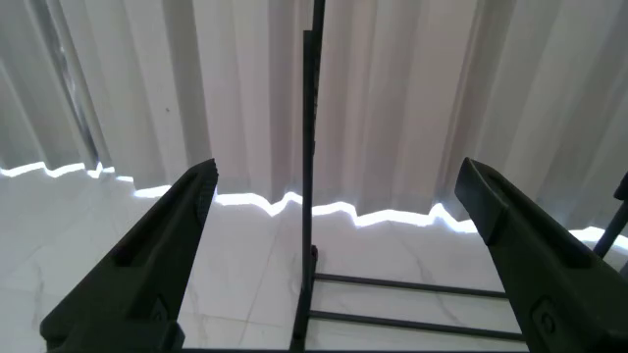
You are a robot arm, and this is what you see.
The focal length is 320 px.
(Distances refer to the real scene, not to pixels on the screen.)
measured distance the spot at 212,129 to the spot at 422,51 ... 30.9 inches
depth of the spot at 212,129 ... 48.0 inches
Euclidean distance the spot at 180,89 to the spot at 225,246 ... 23.2 inches
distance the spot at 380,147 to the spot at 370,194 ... 7.8 inches
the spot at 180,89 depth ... 45.6 inches
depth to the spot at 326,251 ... 43.8 inches
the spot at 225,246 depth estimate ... 43.4 inches
